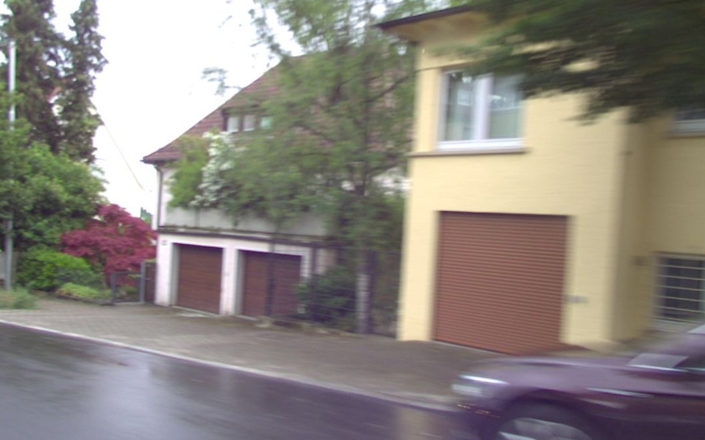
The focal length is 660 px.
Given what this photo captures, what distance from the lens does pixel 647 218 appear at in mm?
10758

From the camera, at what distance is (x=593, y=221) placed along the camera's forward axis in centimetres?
1025

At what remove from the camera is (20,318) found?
13.8 m

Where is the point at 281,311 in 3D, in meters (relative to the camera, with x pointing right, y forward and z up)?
(-1.88, 17.10, -2.35)

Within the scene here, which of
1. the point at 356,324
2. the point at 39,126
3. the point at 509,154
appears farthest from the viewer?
the point at 39,126

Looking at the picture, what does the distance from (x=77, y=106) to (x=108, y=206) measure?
17.7 ft

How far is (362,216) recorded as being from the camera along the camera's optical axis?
14058 millimetres

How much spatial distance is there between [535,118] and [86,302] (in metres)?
14.0

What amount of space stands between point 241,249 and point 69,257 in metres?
7.22

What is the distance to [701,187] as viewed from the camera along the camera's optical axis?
33.8 feet

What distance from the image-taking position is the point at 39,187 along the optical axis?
21.9 meters

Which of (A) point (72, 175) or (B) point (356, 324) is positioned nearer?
(B) point (356, 324)

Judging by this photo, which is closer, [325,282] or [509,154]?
[509,154]

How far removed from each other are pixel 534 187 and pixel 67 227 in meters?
17.6

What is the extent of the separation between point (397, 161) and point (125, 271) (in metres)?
12.2

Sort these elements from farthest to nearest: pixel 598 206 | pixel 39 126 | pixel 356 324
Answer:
pixel 39 126 → pixel 356 324 → pixel 598 206

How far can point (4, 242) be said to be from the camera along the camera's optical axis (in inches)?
952

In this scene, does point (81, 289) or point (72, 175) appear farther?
point (72, 175)

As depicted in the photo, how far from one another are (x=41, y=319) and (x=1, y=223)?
32.5 ft

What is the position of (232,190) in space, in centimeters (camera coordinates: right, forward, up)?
(-327, 1767, 76)

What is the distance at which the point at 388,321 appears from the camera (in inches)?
593

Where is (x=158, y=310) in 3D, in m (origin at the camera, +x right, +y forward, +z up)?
(-5.66, 18.69, -2.57)

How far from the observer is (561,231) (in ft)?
35.0
